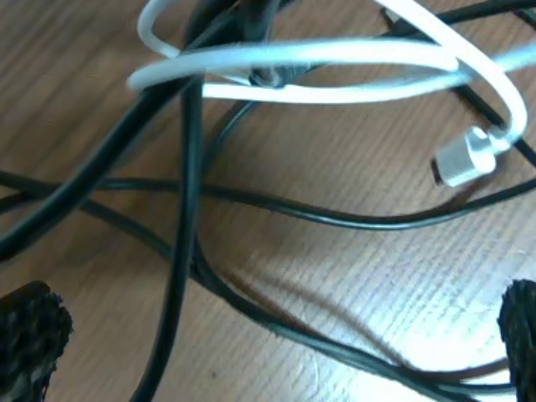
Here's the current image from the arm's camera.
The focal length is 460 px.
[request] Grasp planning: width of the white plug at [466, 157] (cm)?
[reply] roughly 1.8 cm
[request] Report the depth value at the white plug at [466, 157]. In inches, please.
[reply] roughly 7.5 in
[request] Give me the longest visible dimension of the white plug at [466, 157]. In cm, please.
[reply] roughly 2.6 cm
